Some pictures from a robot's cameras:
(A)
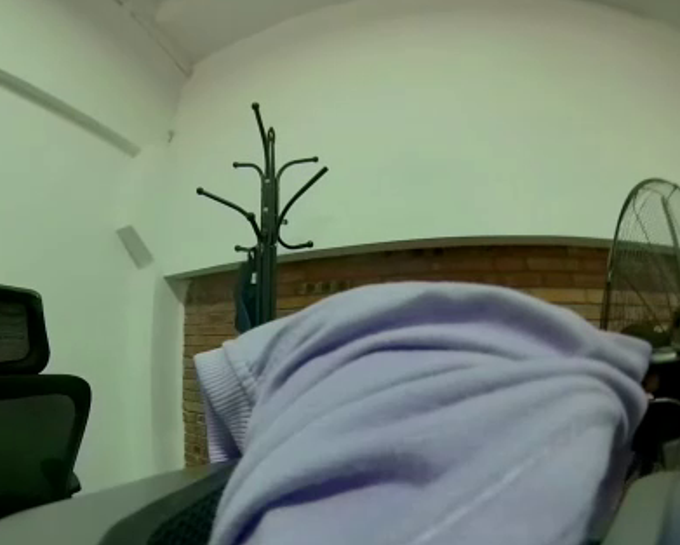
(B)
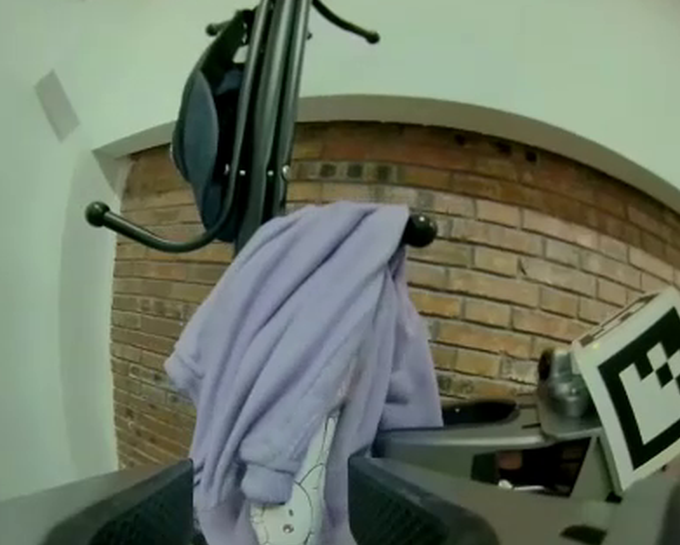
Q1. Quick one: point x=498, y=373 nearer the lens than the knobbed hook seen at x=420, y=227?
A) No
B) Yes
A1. A

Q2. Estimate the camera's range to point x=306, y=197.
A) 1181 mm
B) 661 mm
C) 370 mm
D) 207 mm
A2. B

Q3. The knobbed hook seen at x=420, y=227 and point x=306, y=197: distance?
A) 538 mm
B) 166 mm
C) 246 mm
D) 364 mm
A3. A

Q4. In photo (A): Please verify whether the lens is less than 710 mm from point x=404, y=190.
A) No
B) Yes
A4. A

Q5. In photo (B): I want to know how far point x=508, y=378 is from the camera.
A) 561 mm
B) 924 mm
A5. A

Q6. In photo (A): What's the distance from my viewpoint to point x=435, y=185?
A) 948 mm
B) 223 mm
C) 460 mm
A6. A

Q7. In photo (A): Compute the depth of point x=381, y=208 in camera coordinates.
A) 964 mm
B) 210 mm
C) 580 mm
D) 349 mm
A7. A

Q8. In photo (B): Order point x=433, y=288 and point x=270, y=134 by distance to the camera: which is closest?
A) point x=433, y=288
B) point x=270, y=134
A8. B

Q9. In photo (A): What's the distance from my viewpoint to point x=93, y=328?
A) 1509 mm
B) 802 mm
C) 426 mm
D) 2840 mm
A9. B

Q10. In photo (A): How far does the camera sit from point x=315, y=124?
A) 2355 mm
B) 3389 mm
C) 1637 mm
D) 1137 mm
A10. D

